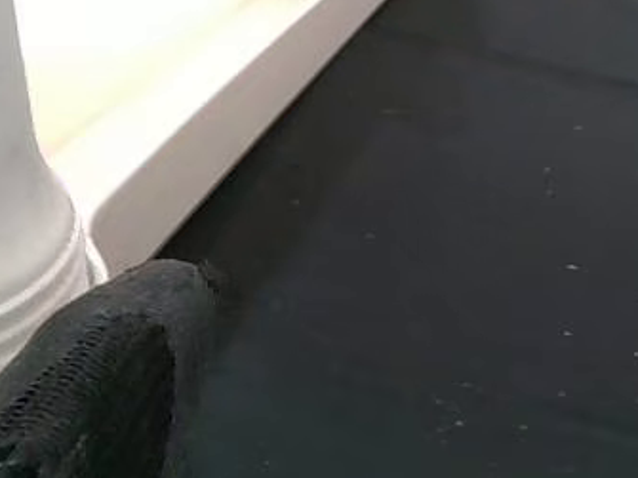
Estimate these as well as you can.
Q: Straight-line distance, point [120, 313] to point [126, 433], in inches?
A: 0.5
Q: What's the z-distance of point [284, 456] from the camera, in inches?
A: 7.7
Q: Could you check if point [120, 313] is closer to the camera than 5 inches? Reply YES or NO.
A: YES
